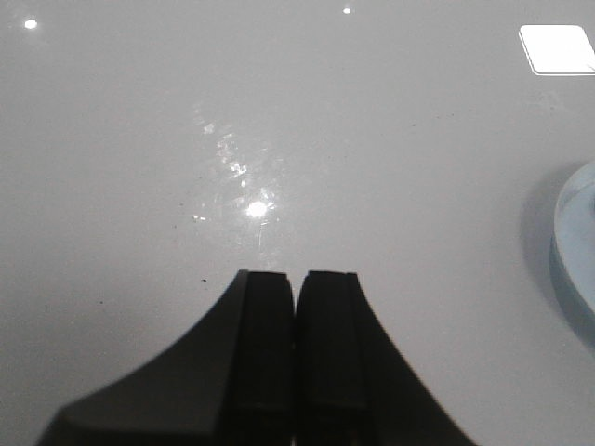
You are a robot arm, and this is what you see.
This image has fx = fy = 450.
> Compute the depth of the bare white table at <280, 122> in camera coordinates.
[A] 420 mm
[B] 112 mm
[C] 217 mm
[A]
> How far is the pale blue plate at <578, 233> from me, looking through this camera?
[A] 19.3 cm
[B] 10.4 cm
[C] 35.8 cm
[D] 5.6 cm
[C]
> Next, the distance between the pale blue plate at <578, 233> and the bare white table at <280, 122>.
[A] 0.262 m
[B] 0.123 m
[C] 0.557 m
[A]
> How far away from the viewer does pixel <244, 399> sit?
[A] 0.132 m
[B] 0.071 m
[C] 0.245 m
[B]
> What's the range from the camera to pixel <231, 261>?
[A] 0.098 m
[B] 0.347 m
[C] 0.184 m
[B]
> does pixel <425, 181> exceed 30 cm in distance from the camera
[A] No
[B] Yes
[B]
